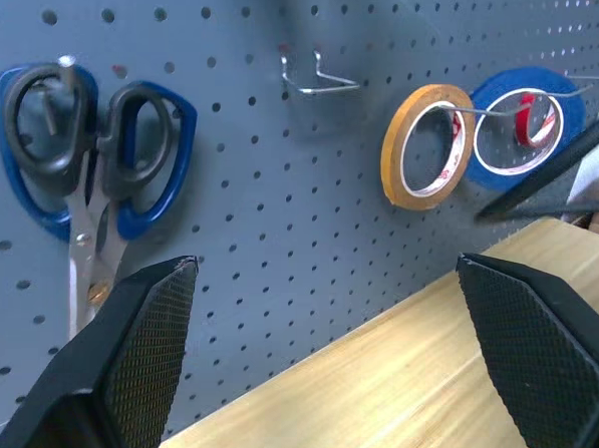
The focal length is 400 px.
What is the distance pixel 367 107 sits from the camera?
295 mm

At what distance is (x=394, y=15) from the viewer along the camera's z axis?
27.6 centimetres

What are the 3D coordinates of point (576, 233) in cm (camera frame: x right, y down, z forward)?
(39.8, 1.3, 56.7)

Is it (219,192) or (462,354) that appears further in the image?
(462,354)

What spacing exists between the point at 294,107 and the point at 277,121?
0.015 metres

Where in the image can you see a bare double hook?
[318,89]

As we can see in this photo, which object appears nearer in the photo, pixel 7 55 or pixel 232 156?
pixel 7 55

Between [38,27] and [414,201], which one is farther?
[414,201]

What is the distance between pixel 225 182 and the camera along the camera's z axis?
0.840 ft

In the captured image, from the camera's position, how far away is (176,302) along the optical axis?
0.088m

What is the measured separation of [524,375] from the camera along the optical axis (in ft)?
0.251

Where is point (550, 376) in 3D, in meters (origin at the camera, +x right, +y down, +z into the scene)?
(0.044, 0.027, 0.069)

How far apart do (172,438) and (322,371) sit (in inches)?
5.69

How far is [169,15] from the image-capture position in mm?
198

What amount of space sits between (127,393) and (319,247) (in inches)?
10.71

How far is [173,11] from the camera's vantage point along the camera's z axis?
0.651ft

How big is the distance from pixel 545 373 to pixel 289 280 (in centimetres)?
26.8

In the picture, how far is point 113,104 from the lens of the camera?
0.181 m
